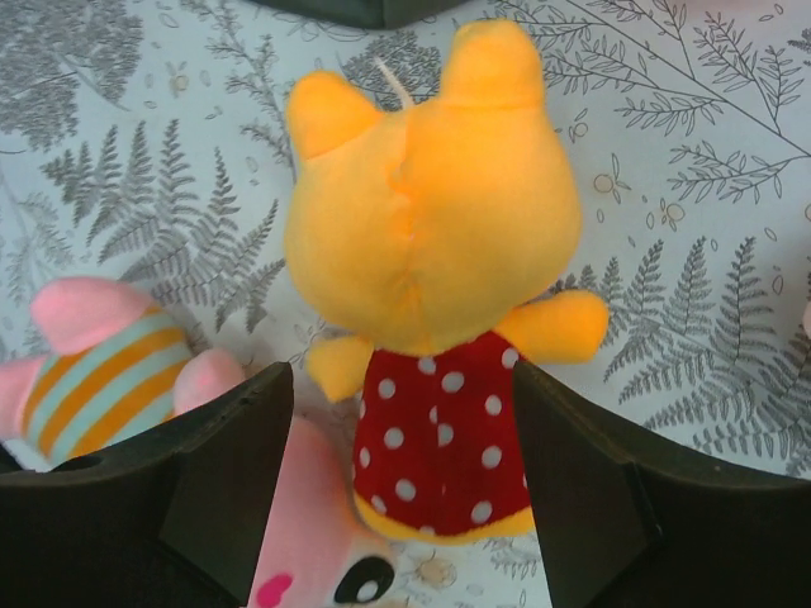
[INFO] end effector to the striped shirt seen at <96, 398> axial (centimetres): 2.5
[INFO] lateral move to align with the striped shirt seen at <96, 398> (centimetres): 13.1 left
